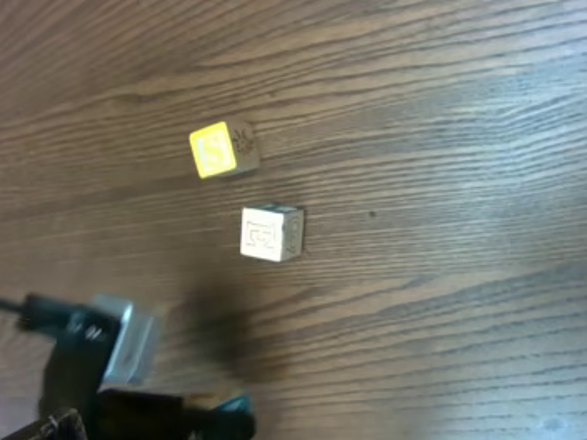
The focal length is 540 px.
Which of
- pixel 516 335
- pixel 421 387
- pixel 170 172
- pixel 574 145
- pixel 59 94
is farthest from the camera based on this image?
pixel 59 94

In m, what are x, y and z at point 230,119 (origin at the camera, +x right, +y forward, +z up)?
(-0.041, 0.378, 0.068)

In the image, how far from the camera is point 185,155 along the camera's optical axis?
0.400 meters

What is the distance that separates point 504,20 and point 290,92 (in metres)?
0.136

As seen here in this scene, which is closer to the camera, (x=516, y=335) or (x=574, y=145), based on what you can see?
(x=574, y=145)

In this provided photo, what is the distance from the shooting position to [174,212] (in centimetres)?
41.0

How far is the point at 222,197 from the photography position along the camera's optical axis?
0.388m

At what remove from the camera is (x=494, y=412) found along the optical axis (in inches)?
12.28

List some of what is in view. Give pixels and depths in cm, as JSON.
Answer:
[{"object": "whitish block", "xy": [270, 230], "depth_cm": 33.7}, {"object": "yellow block", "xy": [214, 147], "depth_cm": 34.9}]

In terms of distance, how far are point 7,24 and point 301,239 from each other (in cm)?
31.4

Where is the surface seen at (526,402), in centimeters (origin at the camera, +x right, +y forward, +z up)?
(13.7, 30.3, -10.8)

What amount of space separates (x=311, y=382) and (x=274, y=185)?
5.41 inches

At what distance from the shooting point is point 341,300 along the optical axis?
353mm

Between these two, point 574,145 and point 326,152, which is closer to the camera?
point 574,145

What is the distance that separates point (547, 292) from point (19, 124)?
0.432 metres

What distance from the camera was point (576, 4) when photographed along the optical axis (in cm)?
27.1

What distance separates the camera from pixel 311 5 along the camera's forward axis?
0.341m

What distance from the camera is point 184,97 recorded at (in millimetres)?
395
